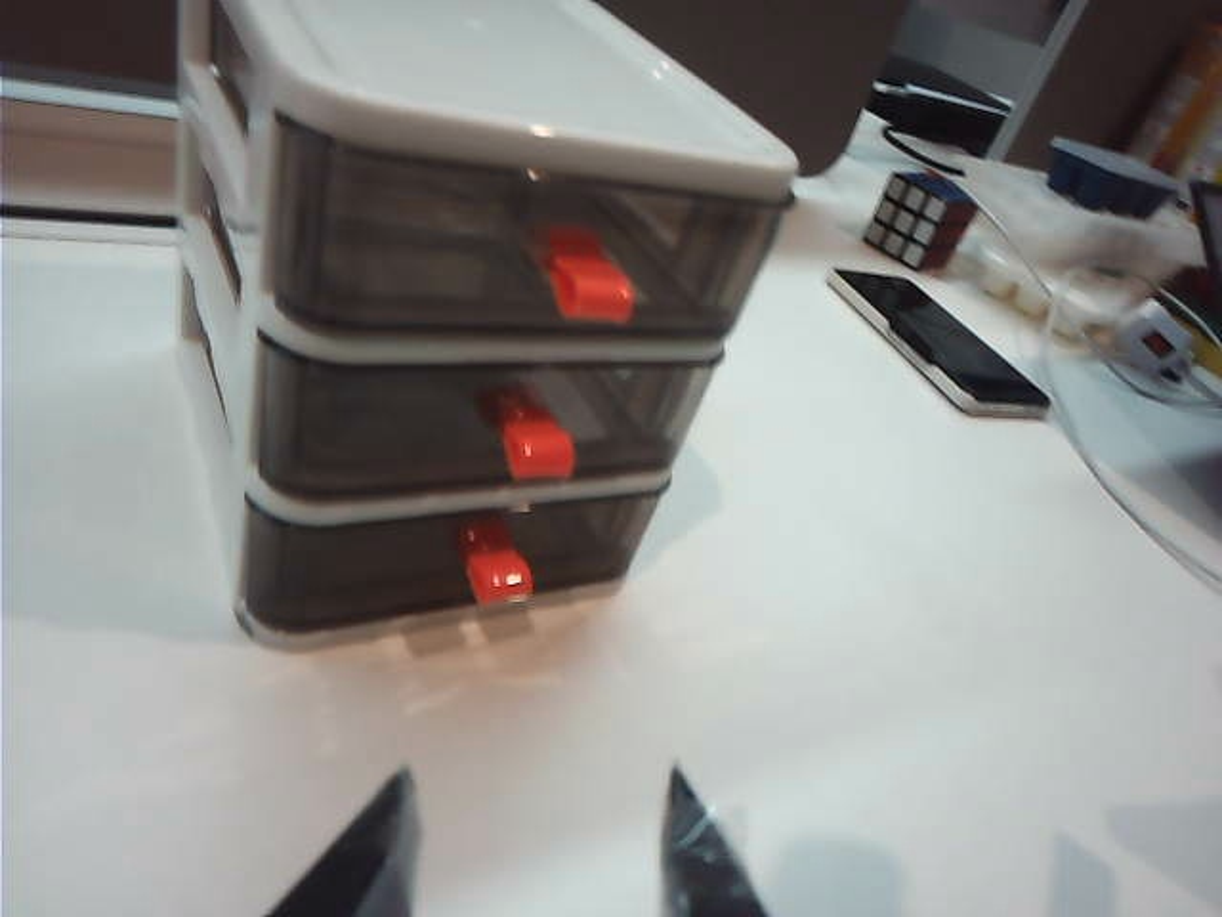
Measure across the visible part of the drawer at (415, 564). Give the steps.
True size: about 12.6 cm
Edges: (246, 568), (630, 559)
Size in pixels = sqrt((630 - 246)^2 + (568 - 559)^2) = 384 px
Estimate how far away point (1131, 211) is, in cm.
71.2
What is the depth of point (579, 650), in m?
0.290
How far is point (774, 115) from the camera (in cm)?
69.3
